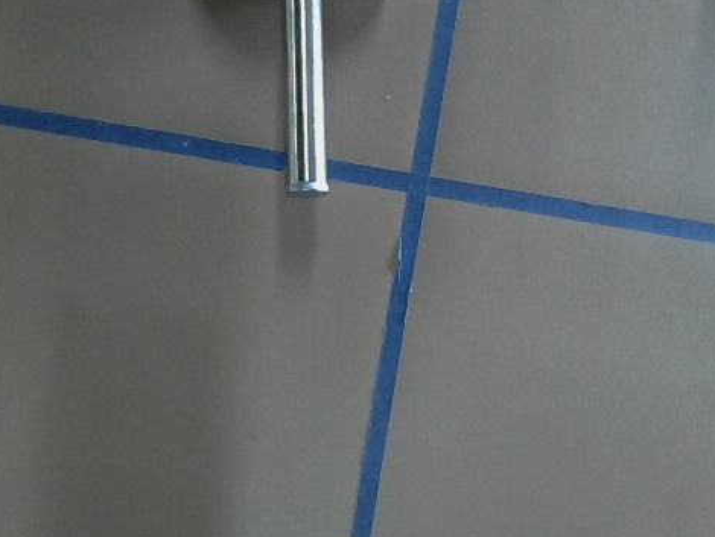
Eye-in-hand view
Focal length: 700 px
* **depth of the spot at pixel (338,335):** 35.4 centimeters
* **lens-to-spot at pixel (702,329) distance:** 36.6 centimeters
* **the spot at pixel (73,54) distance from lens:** 34.1 centimeters
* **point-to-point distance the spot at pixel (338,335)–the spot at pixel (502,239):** 9.6 centimeters
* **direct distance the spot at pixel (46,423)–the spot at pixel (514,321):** 23.7 centimeters
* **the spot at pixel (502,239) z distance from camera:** 35.8 centimeters
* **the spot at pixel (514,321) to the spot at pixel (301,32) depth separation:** 5.9 centimeters
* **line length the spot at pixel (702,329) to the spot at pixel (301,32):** 25.1 centimeters
